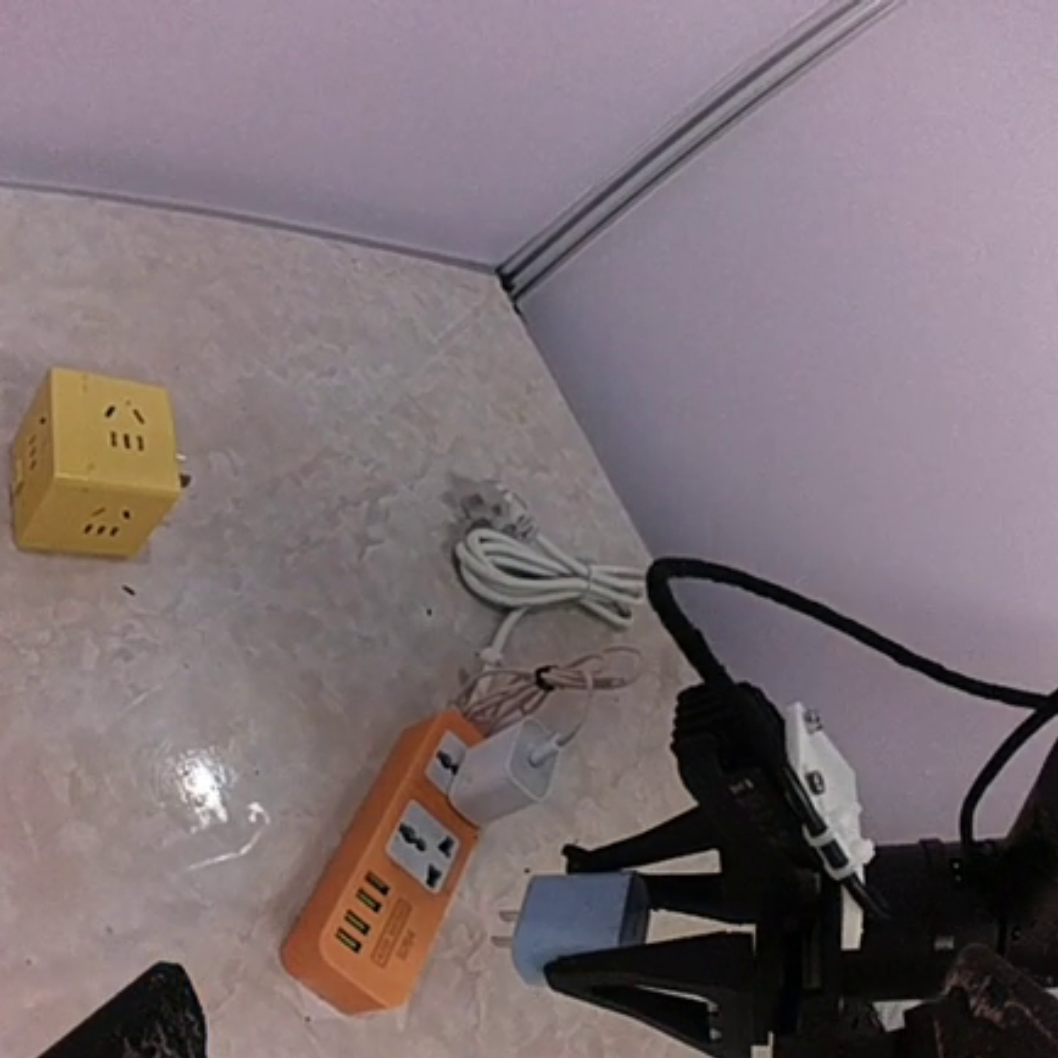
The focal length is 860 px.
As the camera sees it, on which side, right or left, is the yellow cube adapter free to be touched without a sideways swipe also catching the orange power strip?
left
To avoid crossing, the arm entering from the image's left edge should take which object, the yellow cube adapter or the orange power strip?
the yellow cube adapter
